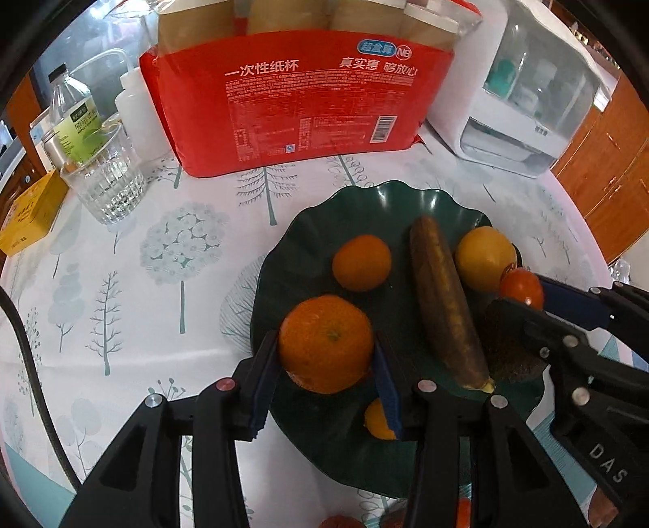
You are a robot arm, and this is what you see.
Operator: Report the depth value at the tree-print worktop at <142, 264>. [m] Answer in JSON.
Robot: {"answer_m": 0.178}
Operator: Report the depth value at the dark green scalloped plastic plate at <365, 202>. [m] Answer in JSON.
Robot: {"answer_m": 0.197}
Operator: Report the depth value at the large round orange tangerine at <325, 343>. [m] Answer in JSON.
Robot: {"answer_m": 0.096}
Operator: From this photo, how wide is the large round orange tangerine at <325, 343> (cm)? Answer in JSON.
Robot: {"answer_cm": 4.2}
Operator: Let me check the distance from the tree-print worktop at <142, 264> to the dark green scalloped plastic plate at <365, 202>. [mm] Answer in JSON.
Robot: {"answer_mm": 201}
